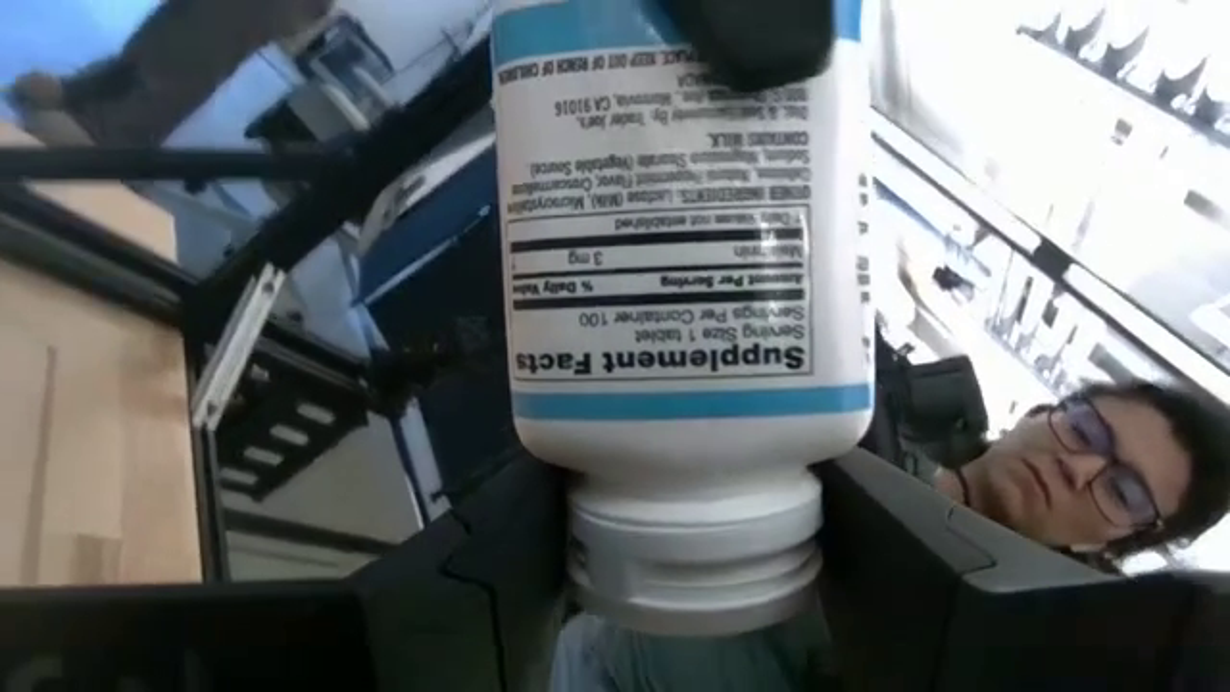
Based on the image, is the printed label at (656, 164) less than 20 mm across? True or false? -> False.
In the frame, which way do you look from the white bottle to find the blue-edged label at (813, 400): down or up? -> Down.
Must the blue-edged label at (813, 400) go left or right to be in the horizontal centre of the picture? -> Left.
To get to the blue-edged label at (813, 400), what vertical direction in the photo does the printed label at (656, 164) need to move in? -> Down.
